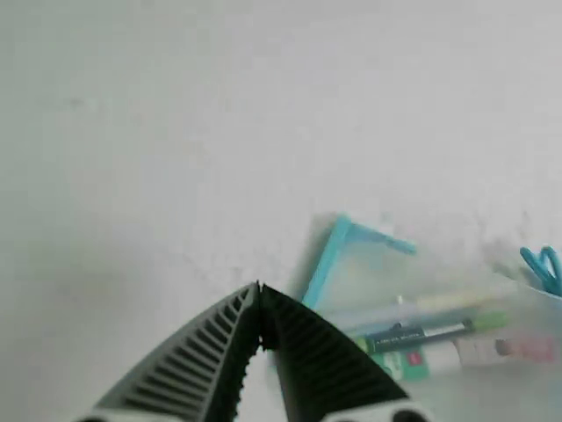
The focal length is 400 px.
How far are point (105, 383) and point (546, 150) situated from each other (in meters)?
0.371

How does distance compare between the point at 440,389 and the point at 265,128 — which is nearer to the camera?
the point at 440,389

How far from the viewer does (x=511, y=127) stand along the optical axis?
12.39 inches

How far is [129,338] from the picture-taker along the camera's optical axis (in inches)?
11.61

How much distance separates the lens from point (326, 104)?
0.342 m

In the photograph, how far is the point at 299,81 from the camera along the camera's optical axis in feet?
1.159

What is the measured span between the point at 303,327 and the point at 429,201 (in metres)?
0.225

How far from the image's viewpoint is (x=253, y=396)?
0.271 m

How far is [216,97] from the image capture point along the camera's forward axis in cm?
35.9

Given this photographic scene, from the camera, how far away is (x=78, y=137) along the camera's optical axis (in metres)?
0.363

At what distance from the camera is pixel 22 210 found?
0.345 metres

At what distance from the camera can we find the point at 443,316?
0.273m

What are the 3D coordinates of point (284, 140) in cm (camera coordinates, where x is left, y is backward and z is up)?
(-0.3, -33.6, 6.2)

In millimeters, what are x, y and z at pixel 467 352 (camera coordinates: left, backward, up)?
(-124, -264, -92)

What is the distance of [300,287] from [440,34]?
253 millimetres

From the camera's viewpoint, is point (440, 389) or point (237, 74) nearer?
point (440, 389)

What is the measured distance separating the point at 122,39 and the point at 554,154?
39.8cm

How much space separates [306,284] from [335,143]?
4.67 inches

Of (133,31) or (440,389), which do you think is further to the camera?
(133,31)

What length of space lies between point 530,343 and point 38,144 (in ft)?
1.404

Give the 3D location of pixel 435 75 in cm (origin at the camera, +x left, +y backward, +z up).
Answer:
(-13.1, -33.8, 11.8)
